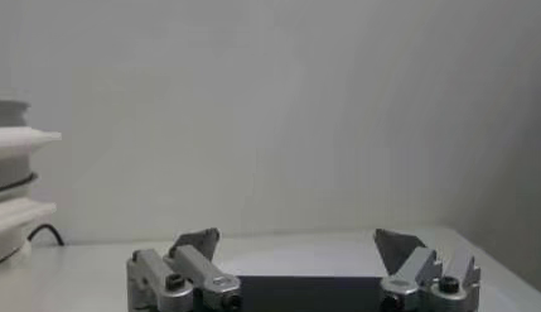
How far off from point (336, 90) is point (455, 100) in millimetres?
197

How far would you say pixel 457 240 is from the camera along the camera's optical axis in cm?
61.1

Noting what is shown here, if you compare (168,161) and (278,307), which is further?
(168,161)

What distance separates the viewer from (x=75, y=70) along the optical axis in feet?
2.151

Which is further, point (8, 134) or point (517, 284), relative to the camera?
point (517, 284)

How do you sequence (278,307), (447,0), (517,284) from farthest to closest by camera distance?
(447,0) → (517,284) → (278,307)

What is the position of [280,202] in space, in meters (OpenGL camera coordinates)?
(0.017, -0.076, -0.680)

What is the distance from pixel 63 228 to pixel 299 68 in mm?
465

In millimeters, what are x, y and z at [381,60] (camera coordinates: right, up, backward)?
(177, 153, -651)

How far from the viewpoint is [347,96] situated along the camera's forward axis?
2.159 ft

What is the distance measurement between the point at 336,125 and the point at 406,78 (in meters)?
0.136

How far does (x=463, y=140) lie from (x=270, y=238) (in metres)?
0.352

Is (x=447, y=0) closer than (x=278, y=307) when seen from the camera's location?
No

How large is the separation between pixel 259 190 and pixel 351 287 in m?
0.515

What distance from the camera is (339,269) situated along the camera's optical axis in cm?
51.8

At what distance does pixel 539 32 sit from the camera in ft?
2.119

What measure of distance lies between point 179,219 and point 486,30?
1.907 feet

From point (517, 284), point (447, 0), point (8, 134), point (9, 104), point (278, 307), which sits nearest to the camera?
point (278, 307)

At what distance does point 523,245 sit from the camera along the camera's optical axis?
69.2cm

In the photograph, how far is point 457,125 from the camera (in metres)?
0.665

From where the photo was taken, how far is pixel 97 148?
0.670 metres

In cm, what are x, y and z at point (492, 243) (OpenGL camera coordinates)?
(37.4, -14.6, -69.1)

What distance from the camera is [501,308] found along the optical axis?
36.9 centimetres
